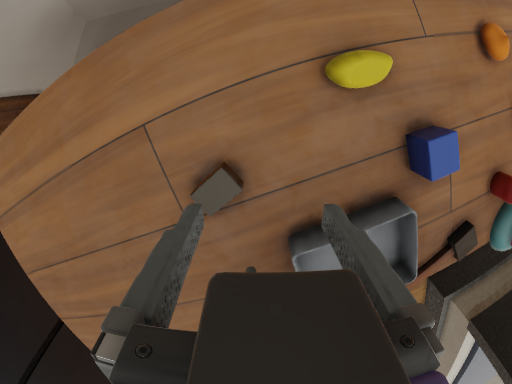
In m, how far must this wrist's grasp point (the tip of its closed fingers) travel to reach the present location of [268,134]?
0.132

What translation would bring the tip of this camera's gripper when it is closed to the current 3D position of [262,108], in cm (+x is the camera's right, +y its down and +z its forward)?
(0.2, -10.6, 9.5)

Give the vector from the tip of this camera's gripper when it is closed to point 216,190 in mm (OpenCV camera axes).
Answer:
(-47, -17, 98)

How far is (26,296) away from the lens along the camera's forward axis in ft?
2.725

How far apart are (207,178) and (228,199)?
0.105 feet

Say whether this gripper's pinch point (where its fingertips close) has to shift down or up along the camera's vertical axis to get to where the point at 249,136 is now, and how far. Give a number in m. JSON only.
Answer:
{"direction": "up", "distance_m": 0.077}

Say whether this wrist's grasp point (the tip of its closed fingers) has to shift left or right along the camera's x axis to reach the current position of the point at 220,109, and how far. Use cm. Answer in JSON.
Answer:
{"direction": "left", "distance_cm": 4.4}

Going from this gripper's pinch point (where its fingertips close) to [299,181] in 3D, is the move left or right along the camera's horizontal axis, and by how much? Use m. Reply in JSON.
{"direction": "right", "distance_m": 0.046}

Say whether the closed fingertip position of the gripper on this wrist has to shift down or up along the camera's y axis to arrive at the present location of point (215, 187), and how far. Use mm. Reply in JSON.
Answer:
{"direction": "up", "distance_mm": 20}

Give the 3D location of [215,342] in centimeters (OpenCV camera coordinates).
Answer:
(-0.6, 2.2, 3.2)

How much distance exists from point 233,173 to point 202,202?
4.7 centimetres

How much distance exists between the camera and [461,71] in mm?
237

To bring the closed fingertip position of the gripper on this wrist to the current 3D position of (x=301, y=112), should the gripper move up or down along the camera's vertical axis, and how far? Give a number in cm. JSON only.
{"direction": "up", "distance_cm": 10.3}

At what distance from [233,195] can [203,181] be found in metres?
0.037

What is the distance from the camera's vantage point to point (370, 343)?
30mm

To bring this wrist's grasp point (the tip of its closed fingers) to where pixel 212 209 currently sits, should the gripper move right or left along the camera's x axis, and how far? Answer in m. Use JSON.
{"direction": "left", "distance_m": 0.053}

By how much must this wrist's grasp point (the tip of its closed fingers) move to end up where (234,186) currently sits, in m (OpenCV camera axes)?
(-0.028, -0.021, 0.096)

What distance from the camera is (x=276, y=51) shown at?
0.790 ft

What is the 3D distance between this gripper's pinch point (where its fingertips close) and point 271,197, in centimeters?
13.2

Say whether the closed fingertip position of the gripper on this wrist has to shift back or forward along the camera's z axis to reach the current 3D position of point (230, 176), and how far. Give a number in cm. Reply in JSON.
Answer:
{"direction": "forward", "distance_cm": 9.4}
